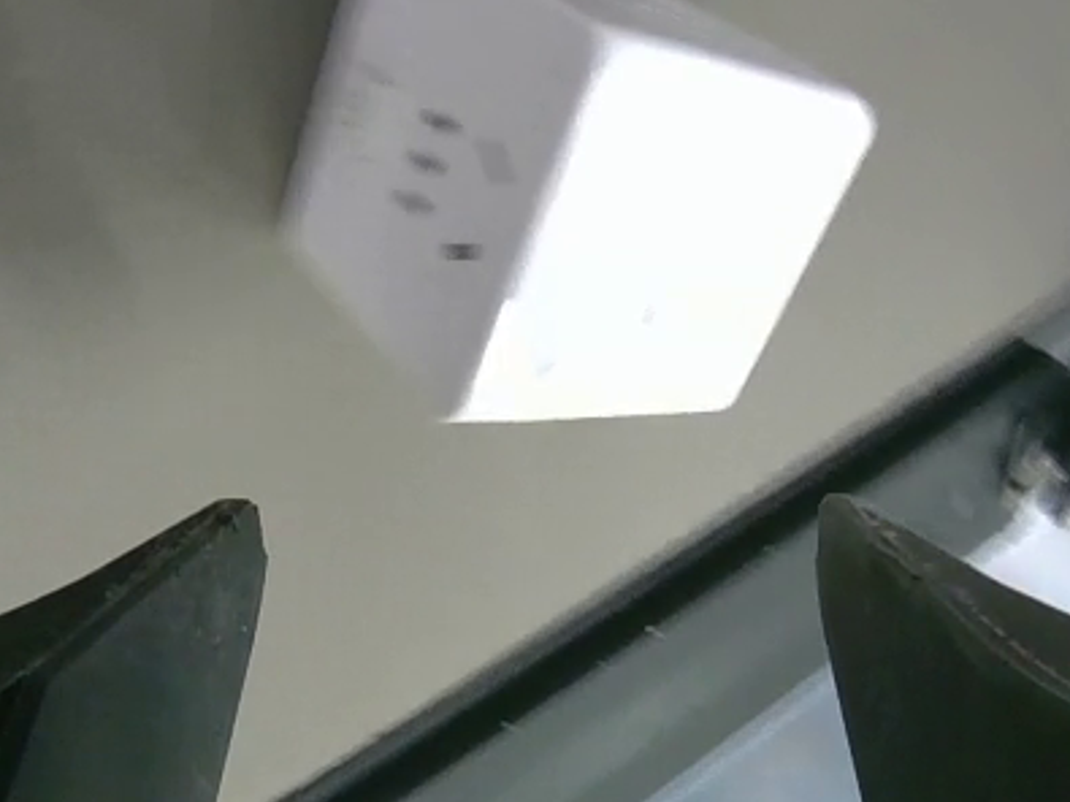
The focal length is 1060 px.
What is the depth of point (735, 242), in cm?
16.1
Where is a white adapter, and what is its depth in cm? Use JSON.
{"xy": [570, 172], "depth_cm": 13.5}
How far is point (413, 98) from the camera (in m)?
0.153
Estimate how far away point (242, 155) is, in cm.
17.3
